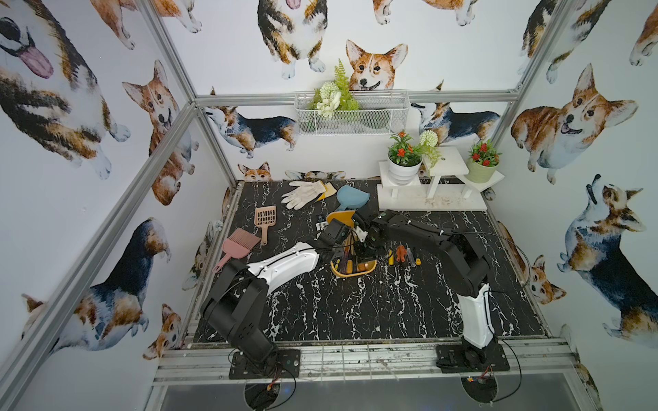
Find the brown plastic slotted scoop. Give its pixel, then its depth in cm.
(264, 217), 110.5 cm
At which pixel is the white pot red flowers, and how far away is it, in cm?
(400, 174), 94.6 cm
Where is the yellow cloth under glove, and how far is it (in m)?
(329, 189), 1.193 m
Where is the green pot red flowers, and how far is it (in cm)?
(484, 161), 93.5 cm
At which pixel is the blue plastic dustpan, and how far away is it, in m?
(349, 197), 1.184 m
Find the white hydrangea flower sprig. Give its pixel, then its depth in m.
(427, 149), 0.917 m
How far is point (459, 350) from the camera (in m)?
0.77
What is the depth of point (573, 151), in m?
0.77
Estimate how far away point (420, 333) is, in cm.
80.9
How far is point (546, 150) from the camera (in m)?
0.86
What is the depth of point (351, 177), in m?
1.28
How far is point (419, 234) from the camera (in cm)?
60.6
